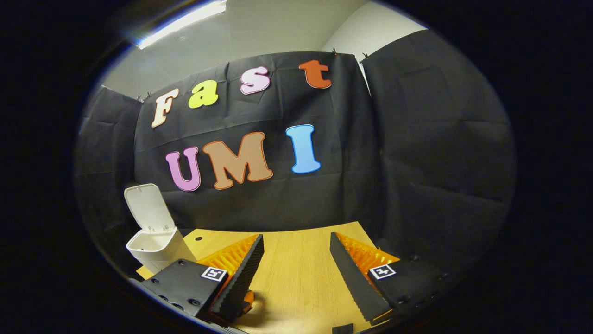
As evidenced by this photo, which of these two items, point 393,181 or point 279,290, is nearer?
point 279,290

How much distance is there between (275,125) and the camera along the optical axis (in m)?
0.80

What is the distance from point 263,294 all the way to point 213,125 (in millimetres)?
992

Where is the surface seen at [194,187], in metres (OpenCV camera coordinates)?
(-0.617, 0.041, 0.813)

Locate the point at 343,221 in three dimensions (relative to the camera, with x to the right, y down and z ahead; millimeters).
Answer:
(321, 288, 902)

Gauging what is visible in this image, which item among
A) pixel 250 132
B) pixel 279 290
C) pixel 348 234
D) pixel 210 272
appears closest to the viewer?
pixel 210 272

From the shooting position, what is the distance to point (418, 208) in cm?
64.0

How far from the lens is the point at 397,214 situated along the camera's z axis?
80.7 centimetres

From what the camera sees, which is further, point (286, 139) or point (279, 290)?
point (286, 139)

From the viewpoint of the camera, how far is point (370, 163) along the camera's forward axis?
0.86 metres

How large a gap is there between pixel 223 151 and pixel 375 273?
894 millimetres

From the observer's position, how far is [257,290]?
39.1cm

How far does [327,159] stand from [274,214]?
0.47m

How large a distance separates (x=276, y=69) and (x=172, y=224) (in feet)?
3.75

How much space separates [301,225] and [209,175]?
65.8 centimetres

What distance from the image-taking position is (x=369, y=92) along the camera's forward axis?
2.647ft

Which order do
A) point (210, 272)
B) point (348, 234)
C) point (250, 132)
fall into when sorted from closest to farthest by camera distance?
point (210, 272)
point (348, 234)
point (250, 132)

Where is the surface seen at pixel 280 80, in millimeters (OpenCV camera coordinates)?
(-82, -727, 770)

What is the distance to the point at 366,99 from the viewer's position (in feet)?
2.65

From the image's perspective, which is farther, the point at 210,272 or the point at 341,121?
the point at 341,121

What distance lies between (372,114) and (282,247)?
1.05 meters

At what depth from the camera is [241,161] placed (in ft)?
2.67

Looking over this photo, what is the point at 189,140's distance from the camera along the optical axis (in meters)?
0.77
